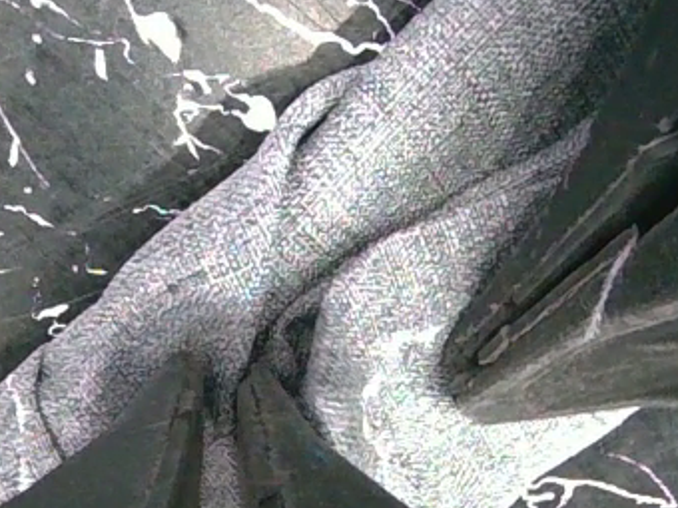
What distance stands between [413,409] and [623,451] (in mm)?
69

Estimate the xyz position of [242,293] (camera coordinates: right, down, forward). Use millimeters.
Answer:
(-16, 7, 141)

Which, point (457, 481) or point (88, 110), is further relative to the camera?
point (457, 481)

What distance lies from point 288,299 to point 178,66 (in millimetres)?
44

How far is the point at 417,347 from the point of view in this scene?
15.4cm

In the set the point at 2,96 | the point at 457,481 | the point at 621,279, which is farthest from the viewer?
the point at 457,481

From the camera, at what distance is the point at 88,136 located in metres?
0.145

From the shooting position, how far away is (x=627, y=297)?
117 mm

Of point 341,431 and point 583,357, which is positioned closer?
point 583,357

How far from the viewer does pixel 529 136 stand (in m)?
0.146

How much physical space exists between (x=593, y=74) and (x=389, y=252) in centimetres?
4.3

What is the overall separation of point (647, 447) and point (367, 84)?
0.114 metres

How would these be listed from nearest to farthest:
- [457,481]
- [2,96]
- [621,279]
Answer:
[621,279]
[2,96]
[457,481]

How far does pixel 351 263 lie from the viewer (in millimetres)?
146

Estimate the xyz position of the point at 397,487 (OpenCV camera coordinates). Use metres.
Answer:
(0.010, 0.043, 0.162)

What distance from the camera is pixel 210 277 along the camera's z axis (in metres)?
0.140

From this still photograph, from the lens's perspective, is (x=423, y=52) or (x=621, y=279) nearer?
(x=621, y=279)

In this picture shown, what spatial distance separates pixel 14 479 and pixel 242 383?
4.3 cm

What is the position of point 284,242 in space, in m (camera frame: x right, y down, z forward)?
(-0.009, -0.002, 0.143)

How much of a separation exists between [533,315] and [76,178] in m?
0.080

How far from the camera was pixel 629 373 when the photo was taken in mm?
140

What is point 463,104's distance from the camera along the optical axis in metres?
0.141

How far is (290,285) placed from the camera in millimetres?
147
